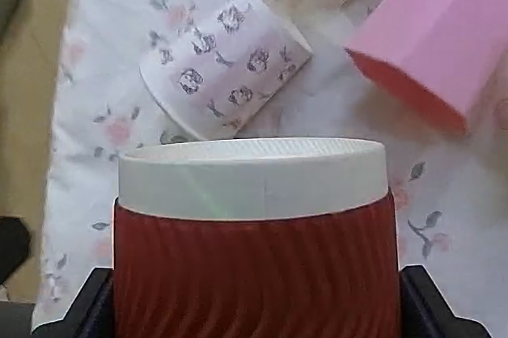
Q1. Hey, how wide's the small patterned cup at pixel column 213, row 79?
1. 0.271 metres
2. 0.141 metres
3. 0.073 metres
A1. 3. 0.073 metres

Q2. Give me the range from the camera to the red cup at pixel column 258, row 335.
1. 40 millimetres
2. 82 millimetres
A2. 2. 82 millimetres

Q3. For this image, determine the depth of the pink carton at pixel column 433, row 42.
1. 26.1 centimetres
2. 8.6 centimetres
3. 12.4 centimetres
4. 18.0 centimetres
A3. 4. 18.0 centimetres

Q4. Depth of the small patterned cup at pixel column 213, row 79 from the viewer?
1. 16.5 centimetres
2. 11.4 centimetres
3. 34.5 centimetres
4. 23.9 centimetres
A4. 4. 23.9 centimetres

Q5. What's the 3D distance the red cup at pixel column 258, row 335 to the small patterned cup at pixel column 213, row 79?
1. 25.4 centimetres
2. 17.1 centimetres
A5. 2. 17.1 centimetres

